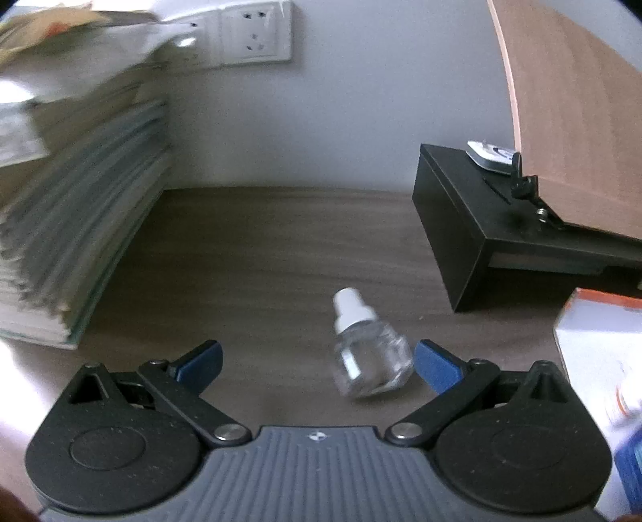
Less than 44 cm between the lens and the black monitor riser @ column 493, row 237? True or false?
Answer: true
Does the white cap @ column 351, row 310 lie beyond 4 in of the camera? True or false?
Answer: true
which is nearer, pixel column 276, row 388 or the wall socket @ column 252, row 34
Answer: pixel column 276, row 388
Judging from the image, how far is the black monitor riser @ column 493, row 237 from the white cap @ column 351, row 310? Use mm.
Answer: 115 mm
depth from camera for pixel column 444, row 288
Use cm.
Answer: 25.8 cm
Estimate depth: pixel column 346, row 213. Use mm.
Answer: 348 mm
